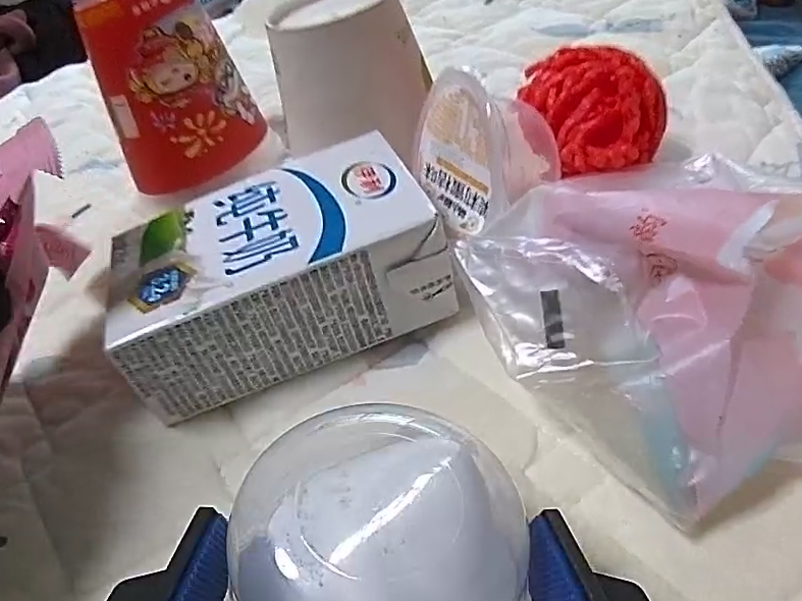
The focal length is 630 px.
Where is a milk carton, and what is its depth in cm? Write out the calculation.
Location: (270, 285)
Endpoints: (104, 345), (434, 212)
Span in pixels = √((434 - 104)² + (345 - 212)²) = 356 px
Actual span ≈ 10.4 cm
Depth = focal length · actual span / span in pixels = 630 · 10.4 / 356 = 18.4 cm
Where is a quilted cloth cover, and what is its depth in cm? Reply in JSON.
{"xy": [627, 10], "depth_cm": 34.7}
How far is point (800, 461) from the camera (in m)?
0.140
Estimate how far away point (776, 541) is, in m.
0.129
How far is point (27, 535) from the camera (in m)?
0.187
